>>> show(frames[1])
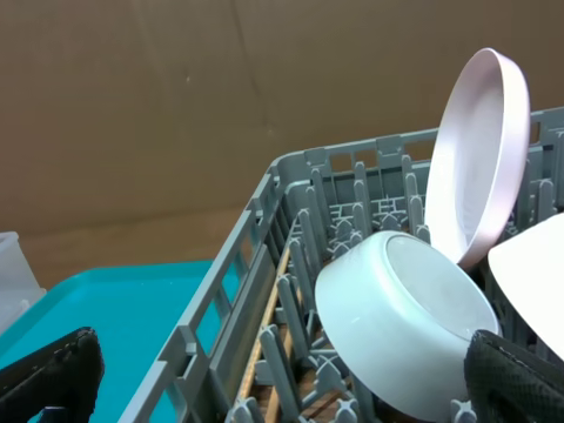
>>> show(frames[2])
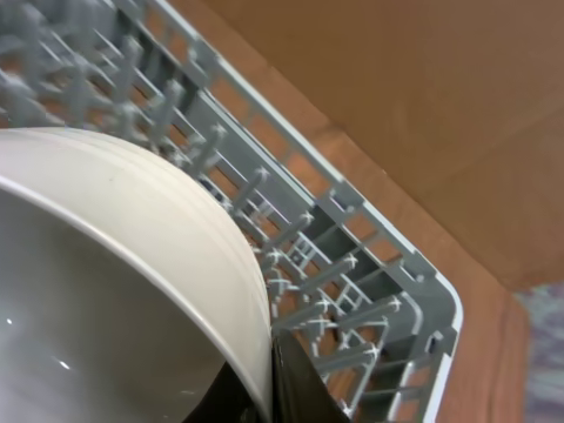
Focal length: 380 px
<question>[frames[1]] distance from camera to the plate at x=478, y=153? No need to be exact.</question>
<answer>roughly 336 mm</answer>
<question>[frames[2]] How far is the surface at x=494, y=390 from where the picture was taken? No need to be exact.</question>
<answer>roughly 466 mm</answer>
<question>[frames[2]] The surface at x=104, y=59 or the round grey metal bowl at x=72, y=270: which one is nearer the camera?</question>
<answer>the round grey metal bowl at x=72, y=270</answer>
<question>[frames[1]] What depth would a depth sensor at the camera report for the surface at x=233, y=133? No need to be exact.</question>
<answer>roughly 606 mm</answer>
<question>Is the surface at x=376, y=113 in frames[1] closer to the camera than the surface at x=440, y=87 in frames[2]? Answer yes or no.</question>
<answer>no</answer>
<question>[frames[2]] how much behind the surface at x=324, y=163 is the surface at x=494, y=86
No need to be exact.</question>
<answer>roughly 82 mm</answer>
